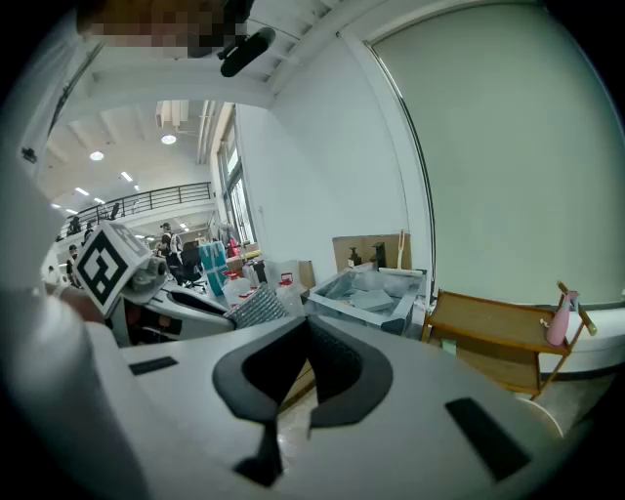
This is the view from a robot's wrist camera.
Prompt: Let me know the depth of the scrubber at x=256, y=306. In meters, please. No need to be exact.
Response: The camera is 0.2 metres from the scrubber at x=256, y=306.

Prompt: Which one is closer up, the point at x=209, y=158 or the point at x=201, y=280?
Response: The point at x=201, y=280 is nearer the lens.

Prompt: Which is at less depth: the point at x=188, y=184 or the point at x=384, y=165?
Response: It's the point at x=384, y=165.

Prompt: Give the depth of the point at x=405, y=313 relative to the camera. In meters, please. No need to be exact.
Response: It's 0.4 metres away.

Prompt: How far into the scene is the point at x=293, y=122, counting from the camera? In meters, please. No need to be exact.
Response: 1.2 metres.

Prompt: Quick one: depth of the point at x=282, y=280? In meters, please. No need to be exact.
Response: Maybe 1.3 metres.

